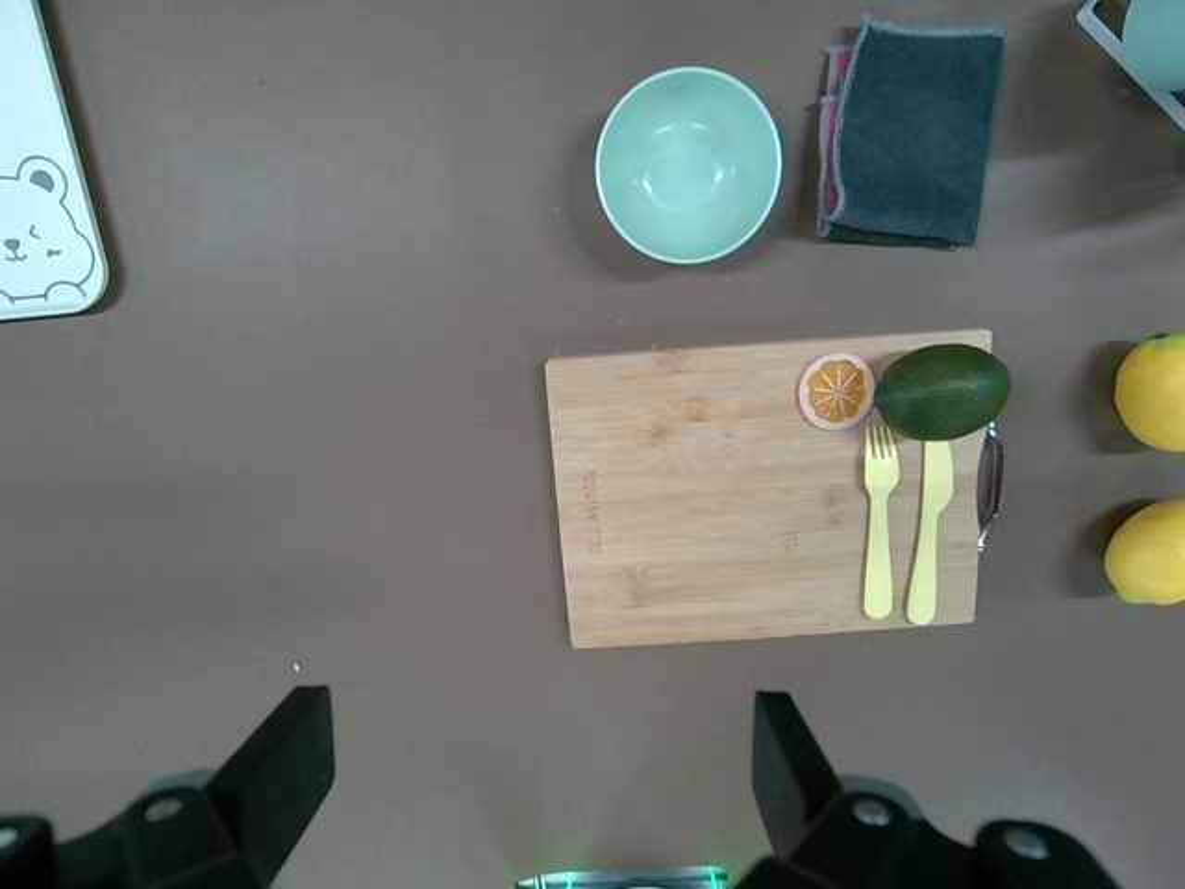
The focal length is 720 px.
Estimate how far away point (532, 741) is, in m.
0.626
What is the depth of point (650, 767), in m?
0.630
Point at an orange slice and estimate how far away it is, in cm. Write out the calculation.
Position in the image: (837, 384)
Edges: (836, 352), (836, 428)
Span in pixels = 428 - 352 = 76 px
Real span ~ 5.7 cm
Depth = focal length * real span / span in pixels = 720 * 5.7 / 76 = 54.0 cm
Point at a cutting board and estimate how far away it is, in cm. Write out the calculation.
Position in the image: (713, 513)
Edges: (767, 343), (786, 637)
Span in pixels = sqrt((786 - 767)**2 + (637 - 343)**2) = 295 px
Real span ~ 24.1 cm
Depth = focal length * real span / span in pixels = 720 * 24.1 / 295 = 58.8 cm
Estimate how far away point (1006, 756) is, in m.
0.619
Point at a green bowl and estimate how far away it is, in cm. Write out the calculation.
Position in the image: (689, 149)
Edges: (687, 67), (687, 263)
Span in pixels = 263 - 67 = 196 px
Real span ~ 12.1 cm
Depth = focal length * real span / span in pixels = 720 * 12.1 / 196 = 44.4 cm
